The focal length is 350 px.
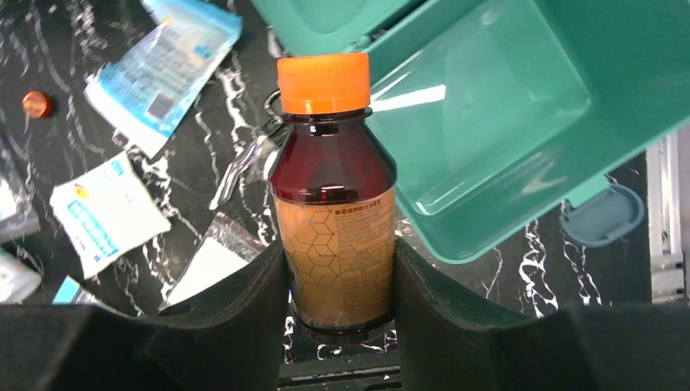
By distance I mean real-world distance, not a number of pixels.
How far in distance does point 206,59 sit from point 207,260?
206 mm

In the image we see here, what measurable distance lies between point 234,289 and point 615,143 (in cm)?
27.9

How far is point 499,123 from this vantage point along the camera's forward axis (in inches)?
13.56

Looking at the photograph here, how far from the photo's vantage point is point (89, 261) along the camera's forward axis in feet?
1.206

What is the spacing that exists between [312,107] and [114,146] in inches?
14.14

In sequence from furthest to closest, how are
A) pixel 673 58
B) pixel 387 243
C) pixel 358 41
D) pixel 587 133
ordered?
pixel 587 133 > pixel 673 58 > pixel 358 41 > pixel 387 243

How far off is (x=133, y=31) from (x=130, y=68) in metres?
0.056

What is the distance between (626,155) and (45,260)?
557mm

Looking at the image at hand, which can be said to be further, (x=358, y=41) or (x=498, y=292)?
(x=498, y=292)

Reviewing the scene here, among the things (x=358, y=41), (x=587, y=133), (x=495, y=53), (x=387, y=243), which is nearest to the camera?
(x=387, y=243)

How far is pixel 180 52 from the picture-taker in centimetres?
32.0

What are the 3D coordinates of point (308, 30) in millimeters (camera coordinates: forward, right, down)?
(250, -26, -120)

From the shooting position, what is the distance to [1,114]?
1.216 feet

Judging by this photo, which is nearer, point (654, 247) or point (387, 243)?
point (387, 243)

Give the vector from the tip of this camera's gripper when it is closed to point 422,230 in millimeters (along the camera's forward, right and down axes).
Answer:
(116, 60, 4)

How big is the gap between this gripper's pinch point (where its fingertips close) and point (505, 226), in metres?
0.153

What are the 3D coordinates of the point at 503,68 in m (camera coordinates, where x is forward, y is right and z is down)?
(0.336, 0.151, -0.126)

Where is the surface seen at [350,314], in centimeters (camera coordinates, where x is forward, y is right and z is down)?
(12.2, 0.2, 4.0)

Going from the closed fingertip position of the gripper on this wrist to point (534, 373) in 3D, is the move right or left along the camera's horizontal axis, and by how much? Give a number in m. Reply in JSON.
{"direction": "right", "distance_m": 0.025}

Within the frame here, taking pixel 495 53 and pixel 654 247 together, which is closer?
pixel 495 53

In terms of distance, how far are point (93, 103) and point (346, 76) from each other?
369mm

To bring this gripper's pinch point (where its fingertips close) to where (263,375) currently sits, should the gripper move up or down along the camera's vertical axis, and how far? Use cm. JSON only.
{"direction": "down", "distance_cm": 2.9}

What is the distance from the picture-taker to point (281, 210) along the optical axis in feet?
0.383

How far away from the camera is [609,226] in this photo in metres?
0.232

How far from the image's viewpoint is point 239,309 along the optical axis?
2.96 inches

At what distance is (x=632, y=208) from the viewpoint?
229 mm

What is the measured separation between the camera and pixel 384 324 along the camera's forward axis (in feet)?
0.431
